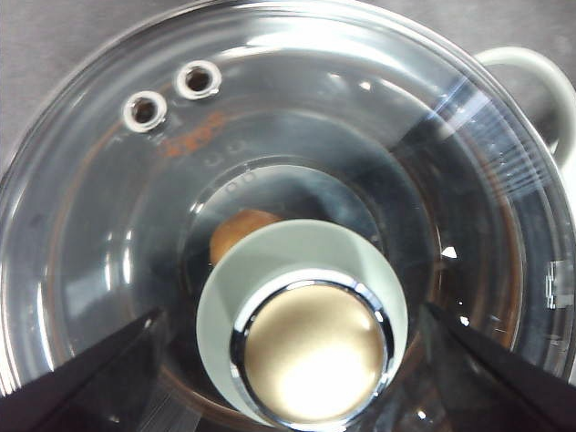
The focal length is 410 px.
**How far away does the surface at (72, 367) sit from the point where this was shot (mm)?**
Maybe 90 millimeters.

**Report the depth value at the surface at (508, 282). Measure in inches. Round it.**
Around 8 inches.

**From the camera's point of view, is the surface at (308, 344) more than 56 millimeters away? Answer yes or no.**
Yes.

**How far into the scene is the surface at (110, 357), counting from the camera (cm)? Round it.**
It's about 9 centimeters away.

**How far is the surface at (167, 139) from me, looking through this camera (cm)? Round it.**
Around 20 centimeters.

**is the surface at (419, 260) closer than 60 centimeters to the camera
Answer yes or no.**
Yes.

